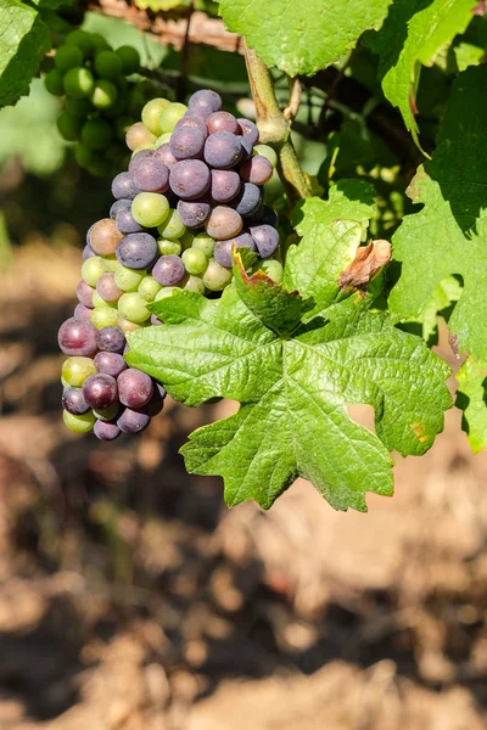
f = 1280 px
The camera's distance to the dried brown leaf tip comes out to 45.5 cm.
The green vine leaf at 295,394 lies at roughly 46.0 cm from the camera.
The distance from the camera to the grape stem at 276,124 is 47.1 cm.
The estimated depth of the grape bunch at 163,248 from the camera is 45.7 cm.
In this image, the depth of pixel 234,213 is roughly 44.7 cm.
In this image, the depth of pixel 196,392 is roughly 45.3 cm.
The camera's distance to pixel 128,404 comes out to 45.7 cm.
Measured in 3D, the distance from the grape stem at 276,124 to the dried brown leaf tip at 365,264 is 6.3 cm.
